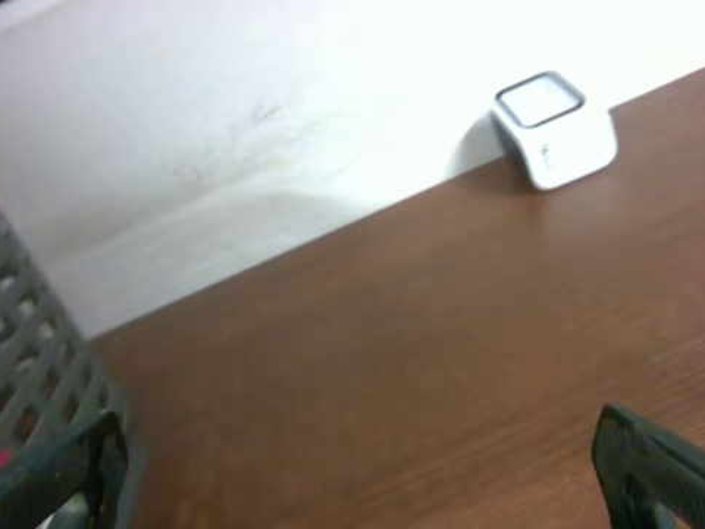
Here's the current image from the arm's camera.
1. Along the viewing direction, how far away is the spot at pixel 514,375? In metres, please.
About 0.322 metres from the camera.
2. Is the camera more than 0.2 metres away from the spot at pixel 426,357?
Yes.
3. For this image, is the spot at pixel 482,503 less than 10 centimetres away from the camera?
No.
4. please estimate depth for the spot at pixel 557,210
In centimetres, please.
Depth: 46.7 centimetres.
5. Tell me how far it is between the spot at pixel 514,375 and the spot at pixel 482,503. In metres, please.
Looks like 0.093 metres.
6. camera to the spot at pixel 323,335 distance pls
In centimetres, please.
Roughly 45.6 centimetres.
